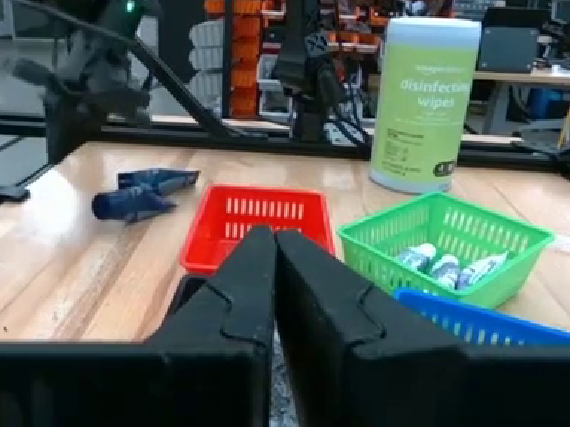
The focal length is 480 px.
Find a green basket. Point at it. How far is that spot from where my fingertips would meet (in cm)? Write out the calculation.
Where the fingertips would meet: pixel (268, 247), depth ≈ 10.9 cm
Green basket: pixel (469, 232), depth ≈ 46.3 cm
Ahead = object depth − fingertip depth = 46.3 − 10.9 = 35.4 cm
Right of the fingertips ≈ 22.8 cm
Down from the fingertips ≈ 4.7 cm
Distance = √(ahead² + right² + down²) = √(35.4² + 22.8² + 4.7²) = 42.4 cm
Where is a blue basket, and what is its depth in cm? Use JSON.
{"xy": [479, 325], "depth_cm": 29.7}
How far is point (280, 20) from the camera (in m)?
2.803
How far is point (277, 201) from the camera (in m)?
0.482
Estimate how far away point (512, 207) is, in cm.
60.1
